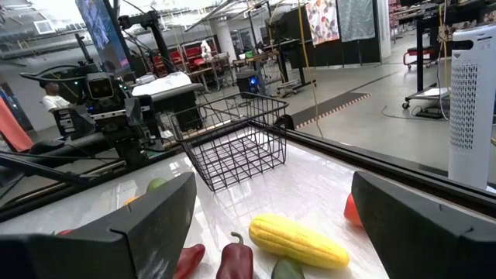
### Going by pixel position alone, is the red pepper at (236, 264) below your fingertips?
yes

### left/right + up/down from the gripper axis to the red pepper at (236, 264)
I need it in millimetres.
left: 25 mm, down: 150 mm

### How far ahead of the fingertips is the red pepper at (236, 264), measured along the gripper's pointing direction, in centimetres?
approximately 9.9 cm

